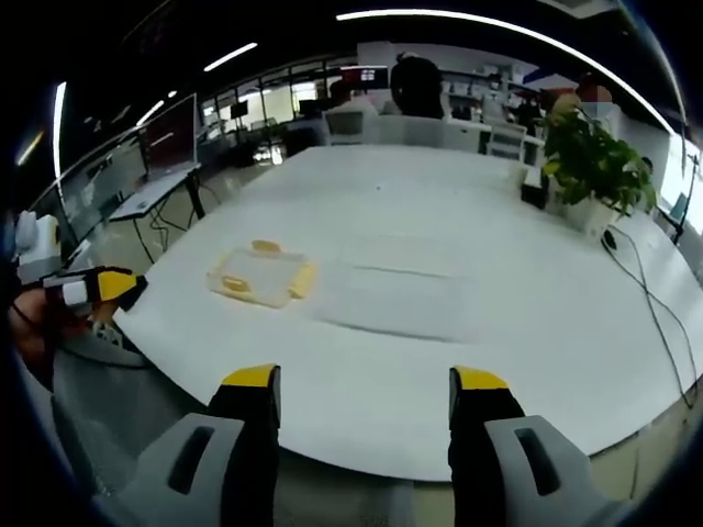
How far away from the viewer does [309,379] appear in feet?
0.749

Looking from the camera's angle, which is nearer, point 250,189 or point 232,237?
point 232,237

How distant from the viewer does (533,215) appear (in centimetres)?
46.8

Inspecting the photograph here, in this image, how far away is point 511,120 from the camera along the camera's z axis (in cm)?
278.8

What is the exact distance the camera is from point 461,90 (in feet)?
10.812

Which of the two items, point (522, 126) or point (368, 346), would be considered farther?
point (522, 126)

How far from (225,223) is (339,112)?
194.1 centimetres

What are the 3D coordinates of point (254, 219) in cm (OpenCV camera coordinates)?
(-26.1, -11.8, 52.1)

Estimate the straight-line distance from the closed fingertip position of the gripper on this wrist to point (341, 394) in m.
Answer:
0.120

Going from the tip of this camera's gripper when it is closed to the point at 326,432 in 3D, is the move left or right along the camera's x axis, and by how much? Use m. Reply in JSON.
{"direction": "left", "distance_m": 0.044}

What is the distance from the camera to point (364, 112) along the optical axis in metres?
1.851

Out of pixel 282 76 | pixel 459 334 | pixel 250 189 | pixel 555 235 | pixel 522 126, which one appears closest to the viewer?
pixel 459 334

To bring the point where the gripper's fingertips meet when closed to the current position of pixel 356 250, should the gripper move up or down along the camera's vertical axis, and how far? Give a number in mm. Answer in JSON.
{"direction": "up", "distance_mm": 83}

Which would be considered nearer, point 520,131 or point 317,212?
point 317,212

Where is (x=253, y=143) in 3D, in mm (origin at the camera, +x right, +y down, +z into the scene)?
(-2350, -2704, 4178)

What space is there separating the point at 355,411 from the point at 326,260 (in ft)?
0.787

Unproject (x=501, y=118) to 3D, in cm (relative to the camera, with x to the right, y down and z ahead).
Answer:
(240.8, -255.8, 284.4)

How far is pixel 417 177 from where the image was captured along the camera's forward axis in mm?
648

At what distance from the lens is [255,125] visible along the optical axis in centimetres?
415.9

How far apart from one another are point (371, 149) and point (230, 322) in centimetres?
92.7

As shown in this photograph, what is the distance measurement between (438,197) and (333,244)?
30.2 centimetres

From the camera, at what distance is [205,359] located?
242 millimetres

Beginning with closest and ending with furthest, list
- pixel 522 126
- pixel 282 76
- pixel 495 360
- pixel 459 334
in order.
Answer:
pixel 495 360 → pixel 459 334 → pixel 522 126 → pixel 282 76

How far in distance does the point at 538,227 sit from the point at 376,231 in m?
0.387

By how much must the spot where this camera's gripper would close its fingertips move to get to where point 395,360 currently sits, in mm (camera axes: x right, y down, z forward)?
(27, 48, 113)

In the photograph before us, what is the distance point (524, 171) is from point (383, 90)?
2996mm

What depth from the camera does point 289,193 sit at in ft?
2.030
